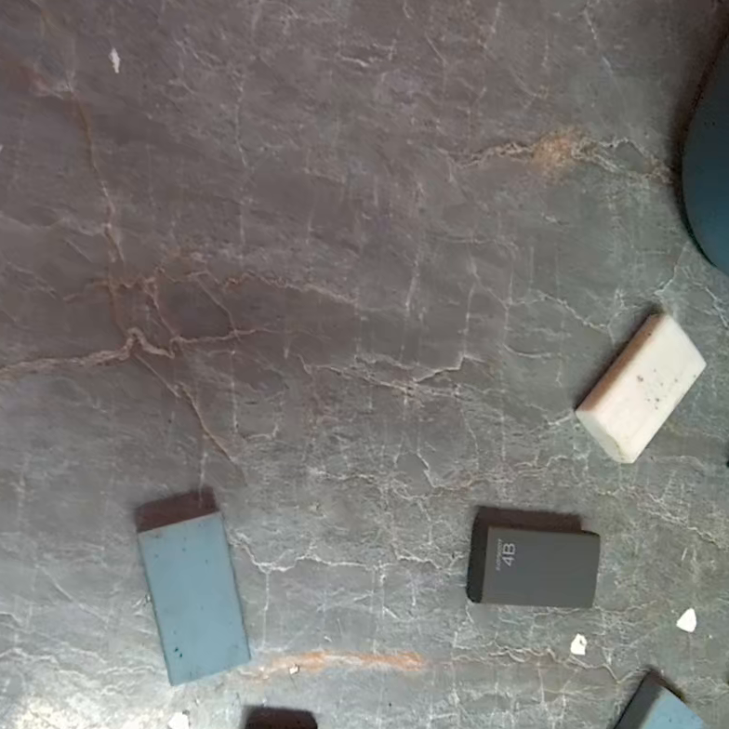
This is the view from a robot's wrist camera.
> The white eraser at [657, 367] length, in centimetres?
4.7cm.
> Can the hand, opened 4cm, get around the white eraser at [657, 367]?
Yes.
> Say the depth of the white eraser at [657, 367]. (Unit: centimetres)
21.7cm.
